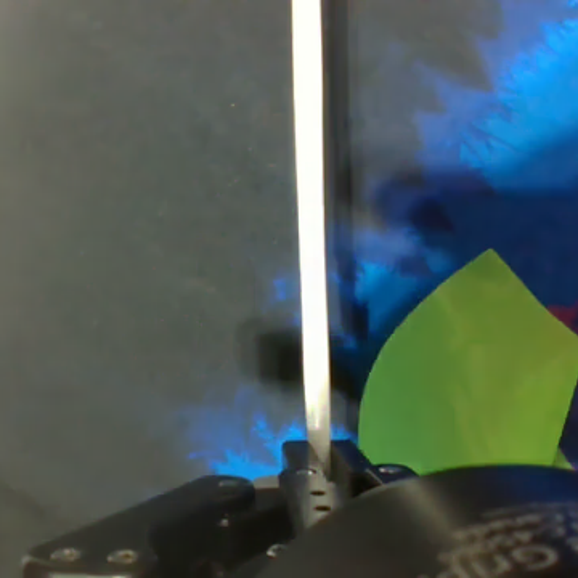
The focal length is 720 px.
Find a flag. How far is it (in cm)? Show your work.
Position in the image: (474, 378)
Opposite edges: (382, 351), (577, 379)
Size in pixels = sqrt((577 - 382)**2 + (379 - 351)**2) = 197 px
True size ~ 10.0 cm
Depth = focal length * true size / size in pixels = 720 * 10.0 / 197 = 36.5 cm
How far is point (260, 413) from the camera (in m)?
0.387
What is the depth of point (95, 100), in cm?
36.9
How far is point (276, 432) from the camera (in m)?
0.388
